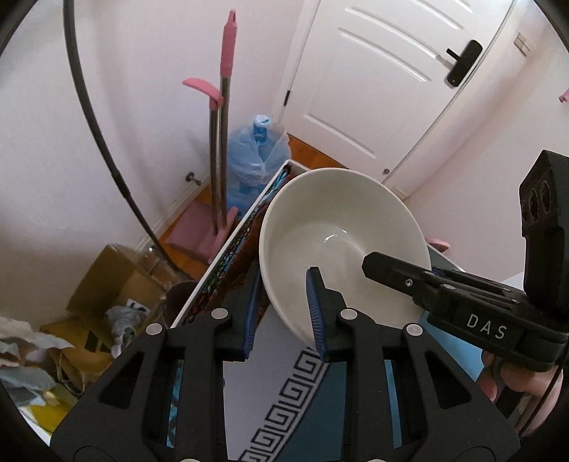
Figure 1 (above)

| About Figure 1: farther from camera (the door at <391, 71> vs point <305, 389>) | the door at <391, 71> |
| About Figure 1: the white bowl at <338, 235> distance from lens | 168 mm |
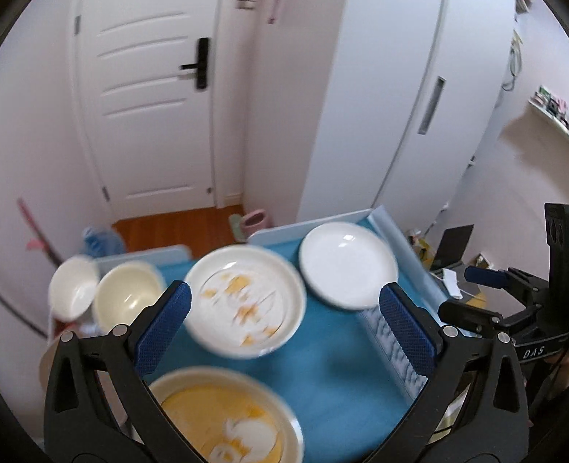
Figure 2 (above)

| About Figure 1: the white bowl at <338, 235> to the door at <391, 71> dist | 1001 mm |
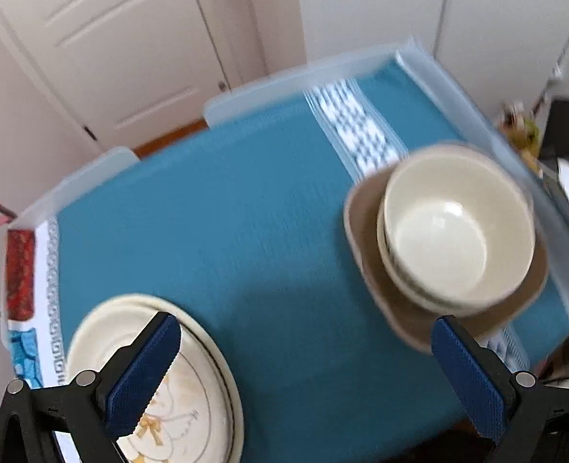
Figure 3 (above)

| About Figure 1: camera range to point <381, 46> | 665 mm |
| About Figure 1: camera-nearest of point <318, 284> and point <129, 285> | point <318, 284> |
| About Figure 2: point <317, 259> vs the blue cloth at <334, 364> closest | the blue cloth at <334, 364> |
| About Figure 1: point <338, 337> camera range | 69 mm |
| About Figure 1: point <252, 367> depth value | 115 mm |
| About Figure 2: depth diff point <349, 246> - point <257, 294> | 94 mm |
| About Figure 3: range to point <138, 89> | 1175 mm |
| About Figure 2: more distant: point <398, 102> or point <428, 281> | point <398, 102> |
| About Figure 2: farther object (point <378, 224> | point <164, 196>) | point <164, 196> |
